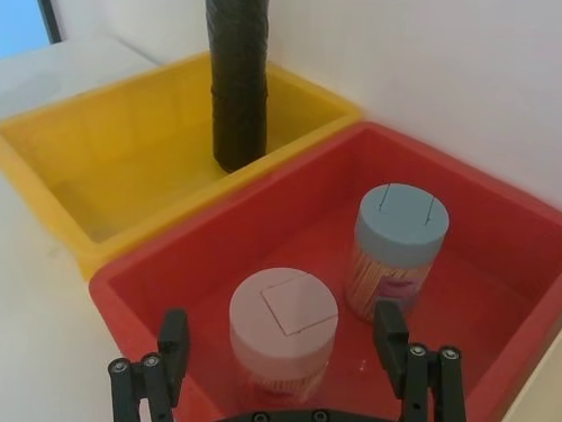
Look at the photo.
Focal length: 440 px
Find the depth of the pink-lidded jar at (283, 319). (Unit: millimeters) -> 193 mm.
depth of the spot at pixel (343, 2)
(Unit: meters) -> 0.333 m.
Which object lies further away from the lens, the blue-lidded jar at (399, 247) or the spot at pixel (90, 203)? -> The spot at pixel (90, 203).
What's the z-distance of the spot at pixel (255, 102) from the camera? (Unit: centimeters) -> 34.6 cm.
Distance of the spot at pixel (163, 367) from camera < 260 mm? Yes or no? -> Yes.
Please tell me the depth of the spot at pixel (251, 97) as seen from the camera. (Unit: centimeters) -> 33.9 cm.
